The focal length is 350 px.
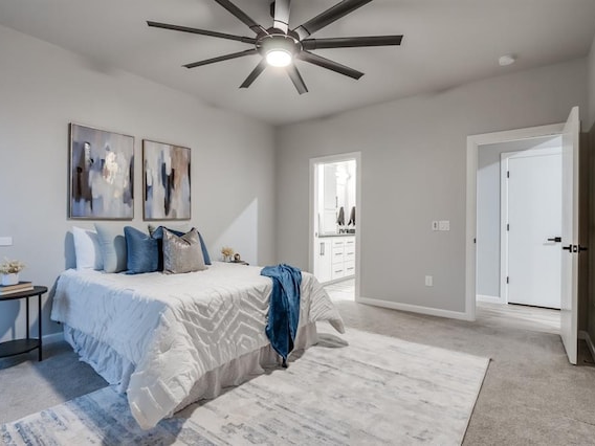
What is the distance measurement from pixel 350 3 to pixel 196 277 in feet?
7.24

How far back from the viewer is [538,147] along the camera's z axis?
4.55 meters

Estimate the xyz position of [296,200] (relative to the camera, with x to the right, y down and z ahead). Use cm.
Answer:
(-1, -36, 550)

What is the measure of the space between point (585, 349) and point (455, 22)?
3036 millimetres

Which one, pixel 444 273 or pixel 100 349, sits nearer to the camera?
pixel 100 349

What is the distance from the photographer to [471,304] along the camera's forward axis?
12.9 ft

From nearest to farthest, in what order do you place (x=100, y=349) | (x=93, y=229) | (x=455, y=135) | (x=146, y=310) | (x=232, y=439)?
1. (x=232, y=439)
2. (x=146, y=310)
3. (x=100, y=349)
4. (x=93, y=229)
5. (x=455, y=135)

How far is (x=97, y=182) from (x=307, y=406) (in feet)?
9.51

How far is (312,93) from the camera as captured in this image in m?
4.25

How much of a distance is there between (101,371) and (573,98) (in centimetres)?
478

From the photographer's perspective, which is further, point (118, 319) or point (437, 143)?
point (437, 143)

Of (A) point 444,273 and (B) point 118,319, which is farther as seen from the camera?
(A) point 444,273

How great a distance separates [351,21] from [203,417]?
9.68 feet

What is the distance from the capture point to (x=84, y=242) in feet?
10.4

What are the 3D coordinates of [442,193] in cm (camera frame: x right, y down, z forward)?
(174, -36, 413)

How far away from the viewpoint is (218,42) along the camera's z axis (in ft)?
10.1

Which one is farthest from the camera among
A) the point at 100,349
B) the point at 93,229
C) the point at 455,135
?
the point at 455,135

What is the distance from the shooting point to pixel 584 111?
129 inches

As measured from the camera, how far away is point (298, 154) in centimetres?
548

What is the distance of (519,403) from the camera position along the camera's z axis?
83.3 inches

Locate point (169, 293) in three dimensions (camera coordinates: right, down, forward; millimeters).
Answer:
(-804, 443, 2167)

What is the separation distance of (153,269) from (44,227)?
3.40ft

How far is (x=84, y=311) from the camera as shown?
2692mm
